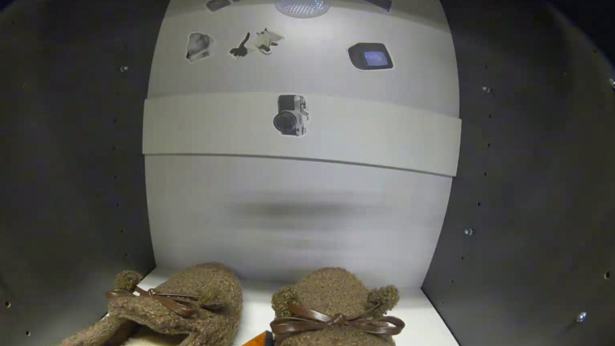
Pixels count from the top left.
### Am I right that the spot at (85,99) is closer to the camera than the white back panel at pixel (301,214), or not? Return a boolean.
true

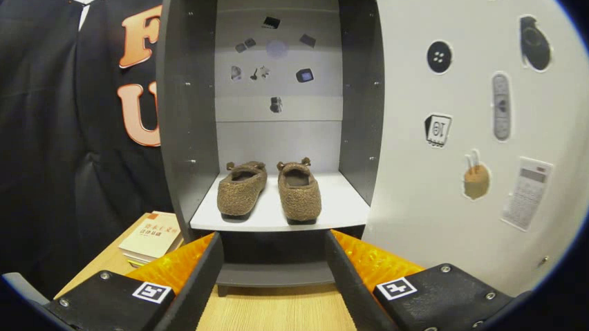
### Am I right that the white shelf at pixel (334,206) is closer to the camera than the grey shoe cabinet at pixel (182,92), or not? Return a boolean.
false

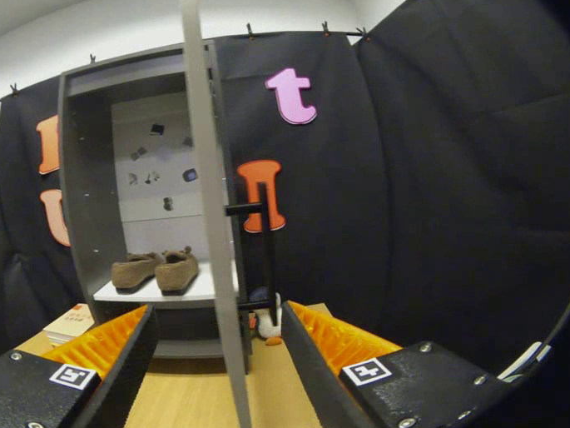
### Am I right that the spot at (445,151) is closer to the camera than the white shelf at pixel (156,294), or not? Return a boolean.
false

